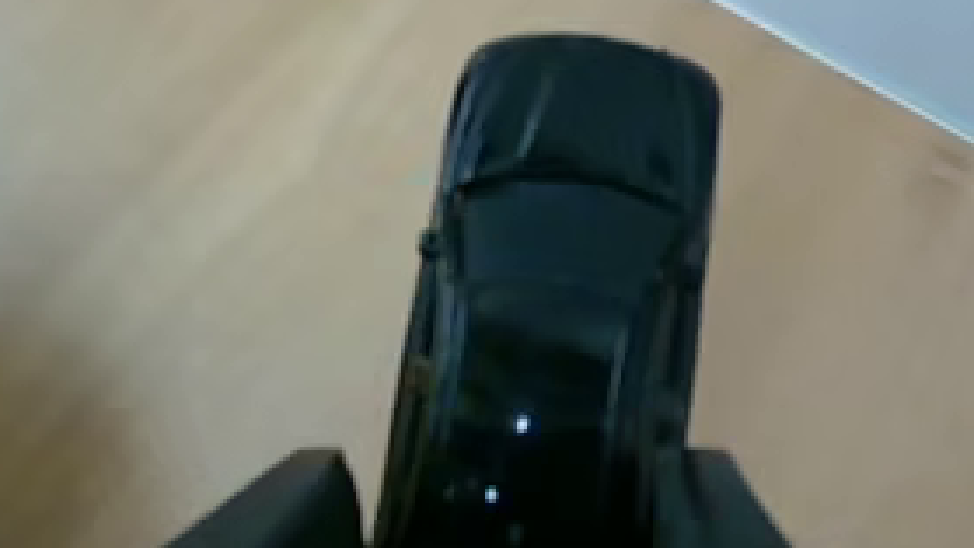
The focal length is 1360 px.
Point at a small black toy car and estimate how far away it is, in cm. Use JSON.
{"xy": [546, 371], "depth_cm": 11.8}
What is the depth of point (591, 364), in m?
0.118
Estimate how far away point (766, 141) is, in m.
0.290
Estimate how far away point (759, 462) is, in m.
0.255
